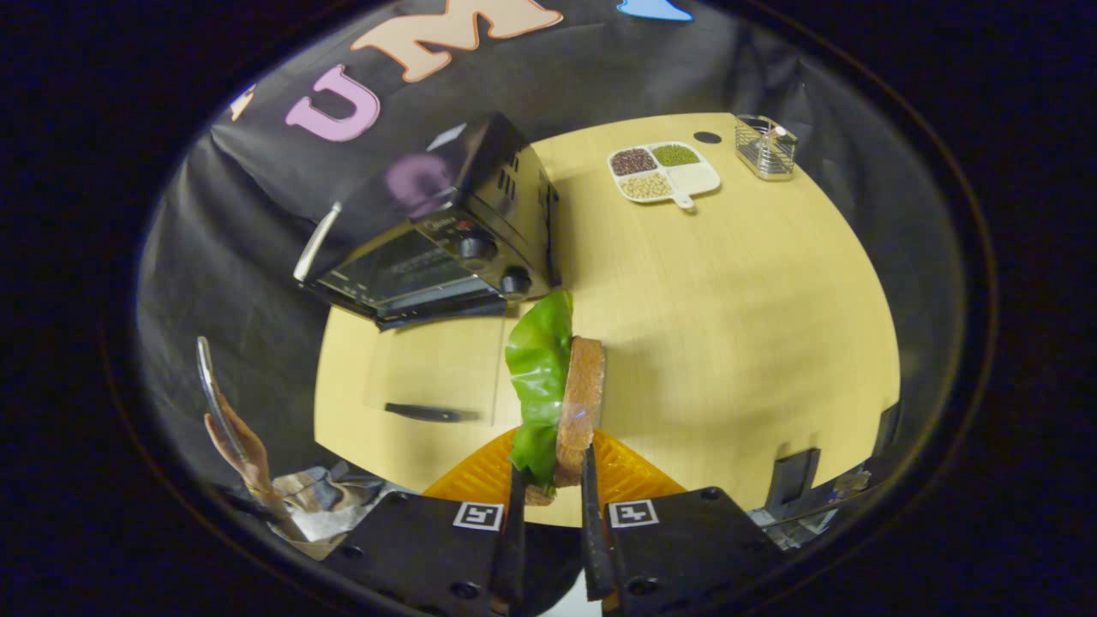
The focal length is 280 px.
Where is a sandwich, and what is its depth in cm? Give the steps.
Position in the image: (561, 405)
Opposite edges: (518, 399), (603, 395)
Span in pixels = √((603 − 518)² + (399 − 395)²) = 85 px
Actual span ≈ 3.8 cm
Distance = focal length × actual span / span in pixels = 280 × 3.8 / 85 = 12.5 cm
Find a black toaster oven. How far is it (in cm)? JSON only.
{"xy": [428, 249], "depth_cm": 25.5}
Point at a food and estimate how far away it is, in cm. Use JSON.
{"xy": [645, 187], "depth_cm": 36.0}
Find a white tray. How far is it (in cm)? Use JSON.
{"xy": [691, 178], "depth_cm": 34.1}
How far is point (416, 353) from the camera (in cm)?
41.4
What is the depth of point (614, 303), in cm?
33.0
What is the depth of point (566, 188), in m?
0.432
